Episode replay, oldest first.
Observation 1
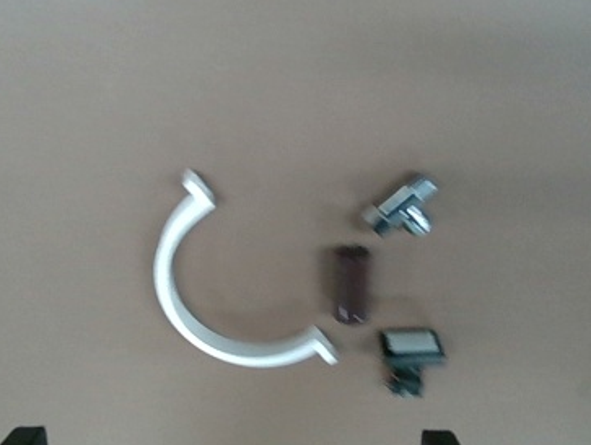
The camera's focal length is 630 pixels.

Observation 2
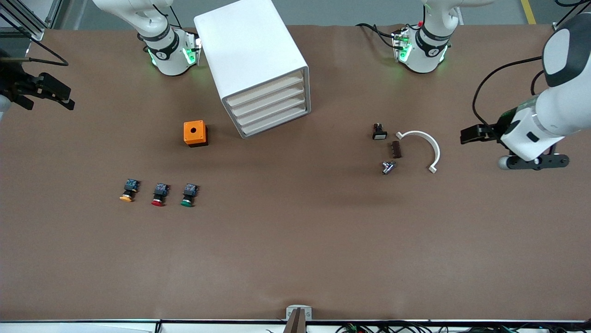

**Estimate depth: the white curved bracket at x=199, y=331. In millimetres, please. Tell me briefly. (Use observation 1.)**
The white curved bracket at x=199, y=331 sits about 532 millimeters away.

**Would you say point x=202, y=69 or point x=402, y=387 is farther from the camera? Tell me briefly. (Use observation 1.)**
Point x=402, y=387 is the more distant one.

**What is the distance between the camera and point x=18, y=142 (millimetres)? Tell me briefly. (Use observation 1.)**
Somewhere near 477 millimeters.

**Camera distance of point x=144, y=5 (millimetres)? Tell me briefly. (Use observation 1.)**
Point x=144, y=5 sits about 448 millimeters away.

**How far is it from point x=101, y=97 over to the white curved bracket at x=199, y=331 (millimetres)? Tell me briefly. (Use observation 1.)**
It comes to 207 millimeters.

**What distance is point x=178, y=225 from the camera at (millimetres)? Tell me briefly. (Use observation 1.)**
About 496 millimeters from the camera.

